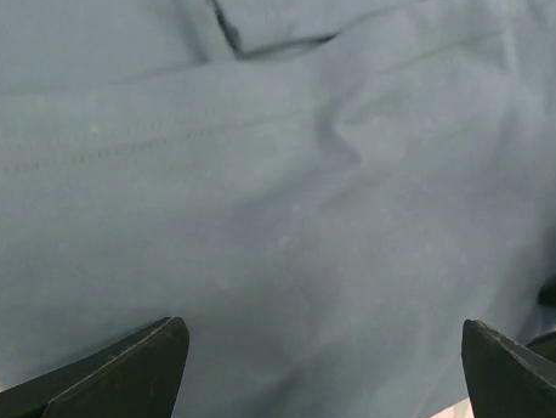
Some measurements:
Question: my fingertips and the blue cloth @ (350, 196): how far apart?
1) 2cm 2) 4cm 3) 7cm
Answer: 3

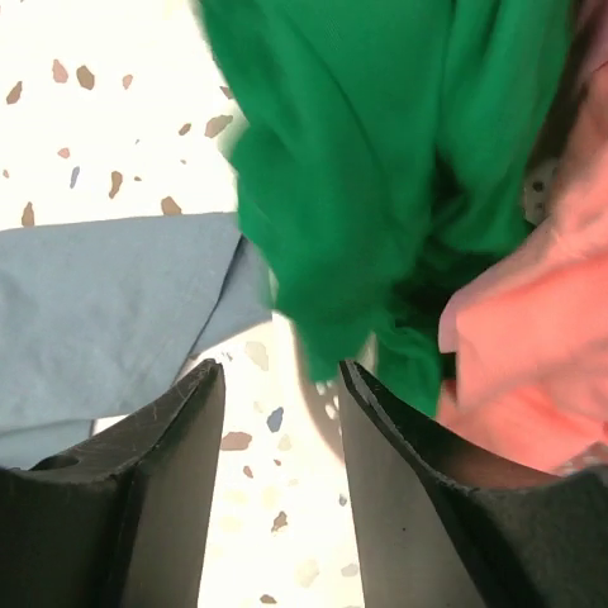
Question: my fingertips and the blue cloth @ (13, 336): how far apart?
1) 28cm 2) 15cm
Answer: 1

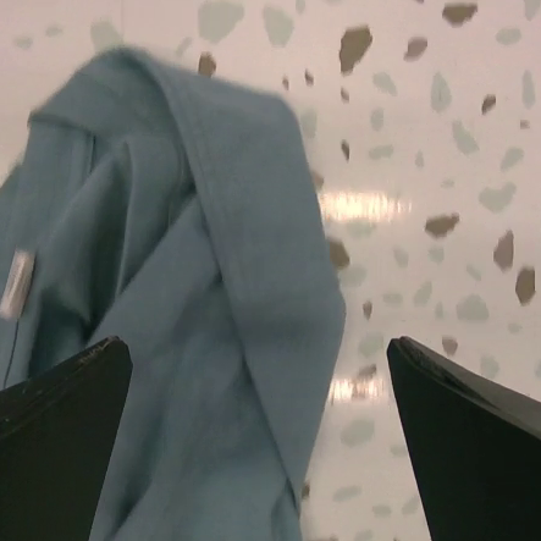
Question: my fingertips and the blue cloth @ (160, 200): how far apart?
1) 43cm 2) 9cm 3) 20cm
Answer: 2

